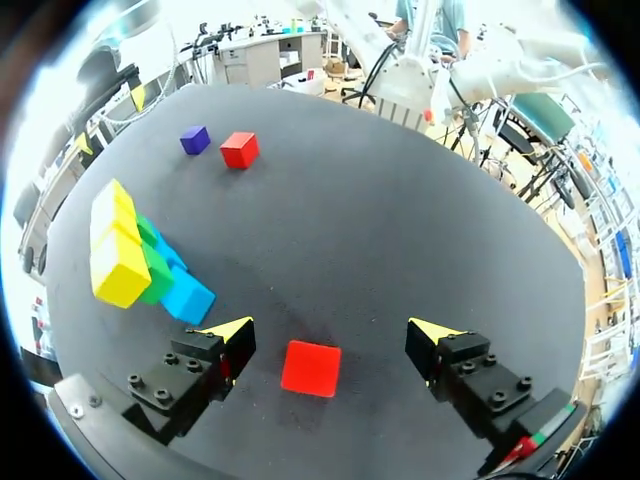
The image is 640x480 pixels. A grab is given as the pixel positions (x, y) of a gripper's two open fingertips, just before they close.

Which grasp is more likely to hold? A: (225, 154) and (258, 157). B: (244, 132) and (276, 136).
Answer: A

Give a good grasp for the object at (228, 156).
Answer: [[212, 158], [270, 159]]

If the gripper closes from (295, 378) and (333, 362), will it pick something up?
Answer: No

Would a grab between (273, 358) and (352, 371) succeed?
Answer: Yes

